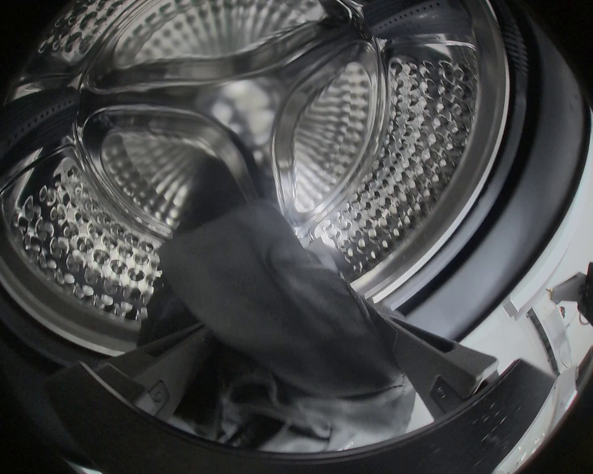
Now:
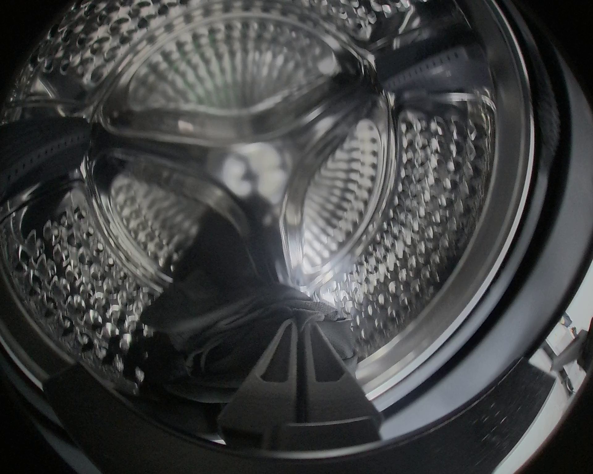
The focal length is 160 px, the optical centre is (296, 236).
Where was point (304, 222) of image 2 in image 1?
[296, 165]
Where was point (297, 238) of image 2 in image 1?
[289, 178]
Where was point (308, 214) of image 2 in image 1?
[299, 158]
